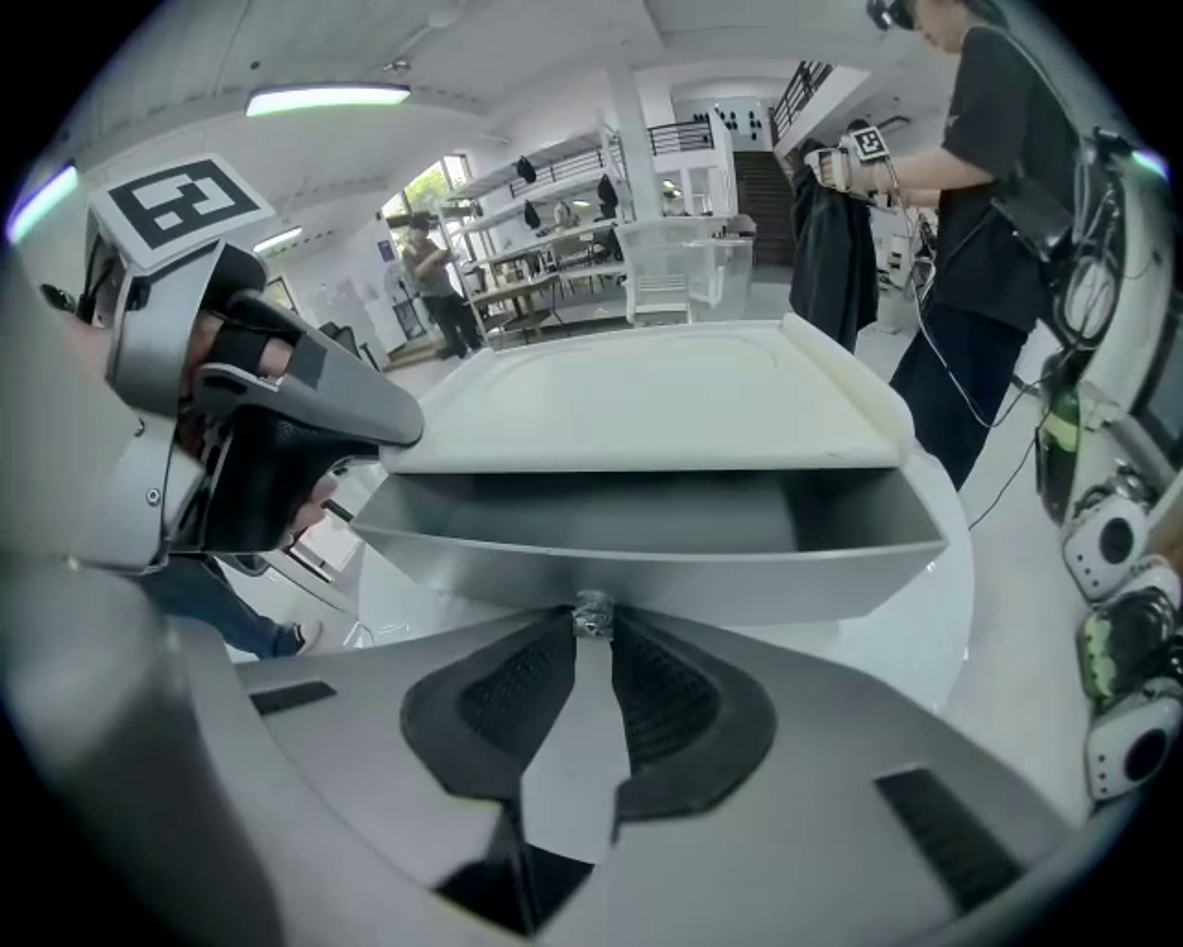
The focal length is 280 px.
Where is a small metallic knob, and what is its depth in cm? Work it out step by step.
Position in the image: (594, 618)
Opposite edges: (592, 590), (592, 637)
Span in pixels = 637 - 590 = 47 px
Real span ≈ 1.8 cm
Depth = focal length × real span / span in pixels = 280 × 1.8 / 47 = 10.7 cm
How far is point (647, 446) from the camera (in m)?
0.099
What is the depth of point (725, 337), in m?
0.159
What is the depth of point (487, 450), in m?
0.117
